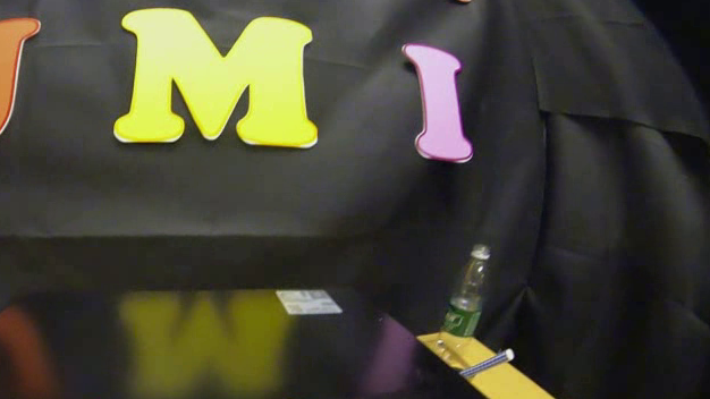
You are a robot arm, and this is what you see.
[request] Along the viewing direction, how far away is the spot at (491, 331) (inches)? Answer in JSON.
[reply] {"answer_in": 34.1}
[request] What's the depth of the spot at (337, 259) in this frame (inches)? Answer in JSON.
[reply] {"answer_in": 24.2}
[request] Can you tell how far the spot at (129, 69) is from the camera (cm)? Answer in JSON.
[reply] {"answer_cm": 44.6}
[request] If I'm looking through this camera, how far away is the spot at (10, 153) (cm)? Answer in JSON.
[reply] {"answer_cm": 34.6}
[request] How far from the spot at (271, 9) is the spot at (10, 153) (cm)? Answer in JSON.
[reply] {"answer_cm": 50.9}
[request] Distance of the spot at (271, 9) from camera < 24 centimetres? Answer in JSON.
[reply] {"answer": false}
